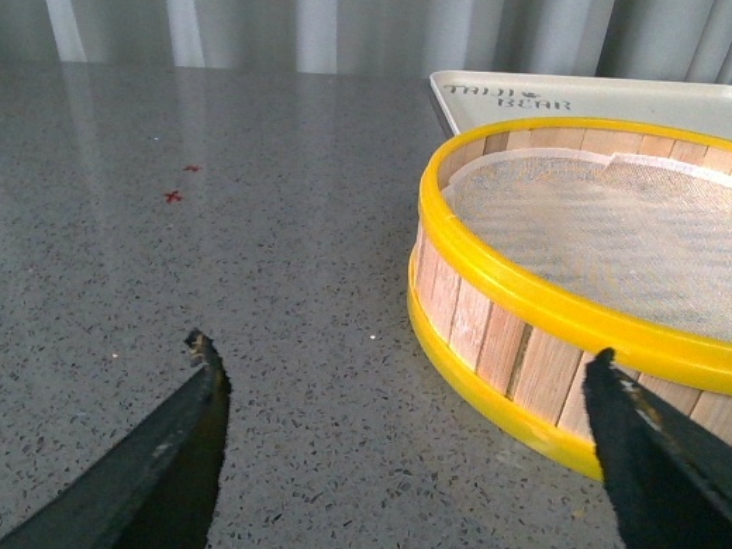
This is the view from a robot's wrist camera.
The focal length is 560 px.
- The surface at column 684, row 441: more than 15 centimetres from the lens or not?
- no
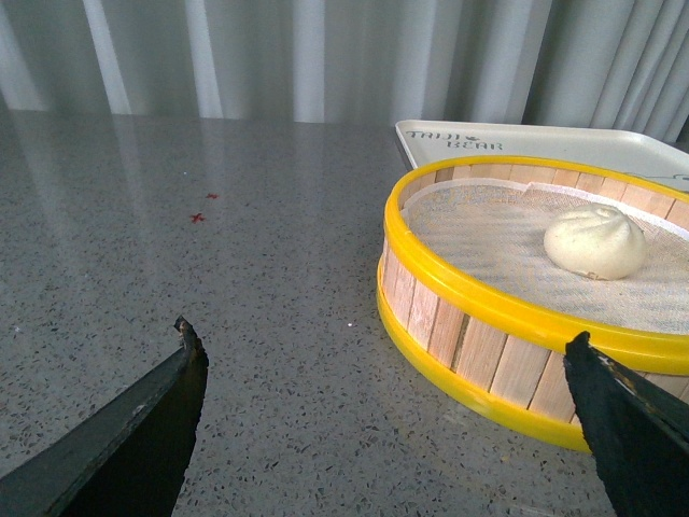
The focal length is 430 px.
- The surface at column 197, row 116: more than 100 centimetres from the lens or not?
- no
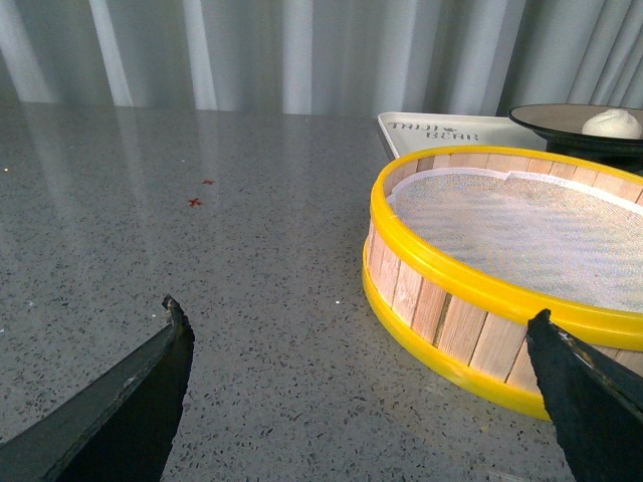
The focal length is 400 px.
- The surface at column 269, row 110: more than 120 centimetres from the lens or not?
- no
